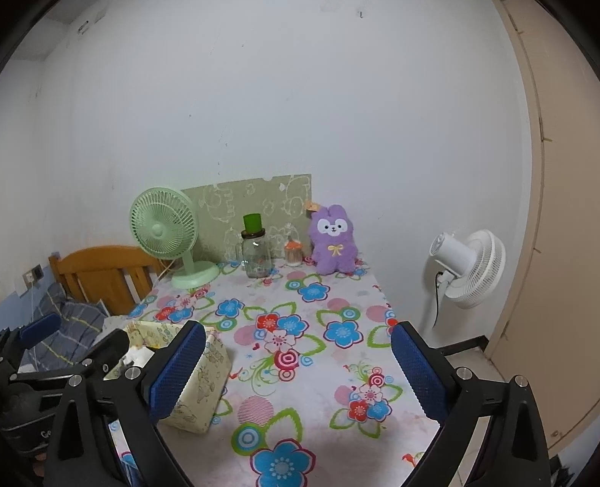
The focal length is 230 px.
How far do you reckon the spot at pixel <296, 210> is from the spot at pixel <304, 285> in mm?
263

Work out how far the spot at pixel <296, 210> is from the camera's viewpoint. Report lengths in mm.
772

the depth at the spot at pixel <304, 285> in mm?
635

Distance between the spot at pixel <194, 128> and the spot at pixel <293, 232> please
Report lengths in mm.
501

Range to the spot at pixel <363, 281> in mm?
627

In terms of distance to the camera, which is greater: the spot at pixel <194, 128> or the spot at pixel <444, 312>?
spot at pixel <444, 312>

